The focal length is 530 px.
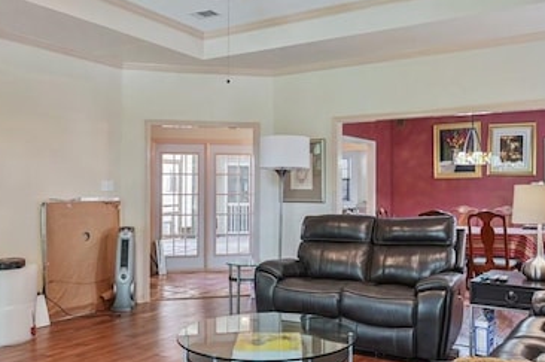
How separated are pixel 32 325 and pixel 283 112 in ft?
11.5

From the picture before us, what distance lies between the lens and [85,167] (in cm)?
566

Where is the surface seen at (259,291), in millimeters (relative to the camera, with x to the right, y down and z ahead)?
(-103, 919, 4373)

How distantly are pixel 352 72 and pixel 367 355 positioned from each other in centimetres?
318

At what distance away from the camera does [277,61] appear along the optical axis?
5838 millimetres

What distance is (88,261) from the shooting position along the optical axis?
551 centimetres

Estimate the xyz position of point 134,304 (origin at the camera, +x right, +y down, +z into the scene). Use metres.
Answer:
(-1.50, 1.35, 5.76)

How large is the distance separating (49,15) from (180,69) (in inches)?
75.9

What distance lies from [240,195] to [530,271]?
5.48 meters

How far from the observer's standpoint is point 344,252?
4610 millimetres

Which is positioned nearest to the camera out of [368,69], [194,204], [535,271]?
[535,271]

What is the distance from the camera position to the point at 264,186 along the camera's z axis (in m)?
6.50

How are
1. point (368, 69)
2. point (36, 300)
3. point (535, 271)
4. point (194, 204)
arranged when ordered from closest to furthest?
point (535, 271)
point (36, 300)
point (368, 69)
point (194, 204)

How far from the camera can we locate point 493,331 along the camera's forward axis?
3757mm

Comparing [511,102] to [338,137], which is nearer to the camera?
[511,102]

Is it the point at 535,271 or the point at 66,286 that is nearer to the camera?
the point at 535,271

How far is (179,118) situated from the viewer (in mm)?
6177

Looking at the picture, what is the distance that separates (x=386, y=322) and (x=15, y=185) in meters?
3.58

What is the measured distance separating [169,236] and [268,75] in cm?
326

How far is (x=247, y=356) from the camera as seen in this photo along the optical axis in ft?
8.73

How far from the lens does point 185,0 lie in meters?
4.64

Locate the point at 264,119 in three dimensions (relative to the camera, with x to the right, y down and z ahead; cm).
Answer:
(-9, -74, 643)
